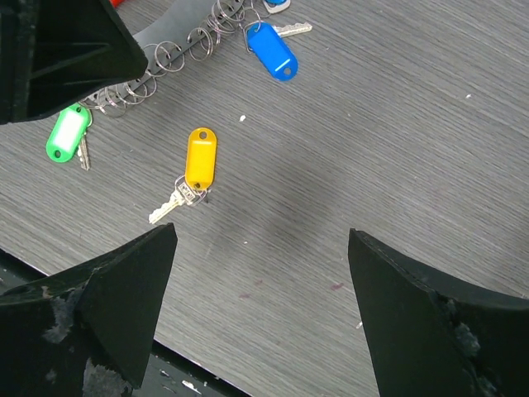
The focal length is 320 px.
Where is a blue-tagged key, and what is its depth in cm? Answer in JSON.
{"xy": [273, 51], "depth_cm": 24.4}
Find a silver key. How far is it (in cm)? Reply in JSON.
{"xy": [287, 31], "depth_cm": 24.6}
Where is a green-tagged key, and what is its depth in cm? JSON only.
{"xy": [74, 120], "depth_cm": 25.2}
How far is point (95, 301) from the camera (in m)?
0.083
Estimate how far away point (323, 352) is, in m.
0.255
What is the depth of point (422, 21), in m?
0.243
